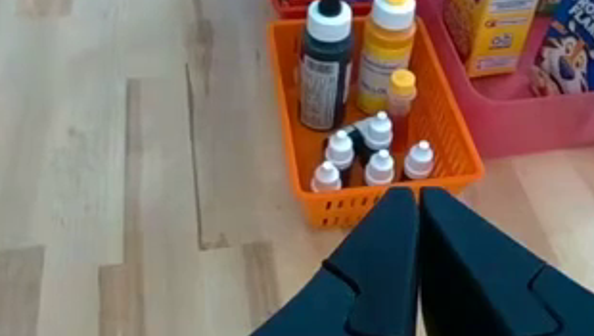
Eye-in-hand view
I'm trying to tell which is farther from the camera, the spot at pixel (280,267) or the spot at pixel (345,123).
[A] the spot at pixel (345,123)
[B] the spot at pixel (280,267)
A
distance camera the spot at pixel (462,75)
[A] 67.5 cm
[B] 39.9 cm
B
Estimate depth: the spot at pixel (489,200).
[A] 41.6 cm
[B] 19.8 cm
A
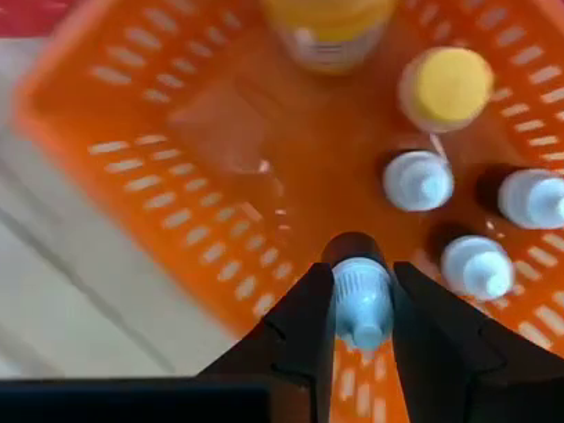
I'm trying to tell which is farther from the camera, the spot at pixel (310,7) or the spot at pixel (165,166).
[A] the spot at pixel (310,7)
[B] the spot at pixel (165,166)
B
distance camera the spot at pixel (496,100)
[A] 14.4 cm
[B] 10.3 cm
A
Estimate depth: the spot at pixel (281,179).
[A] 35.6 cm
[B] 16.6 cm
B
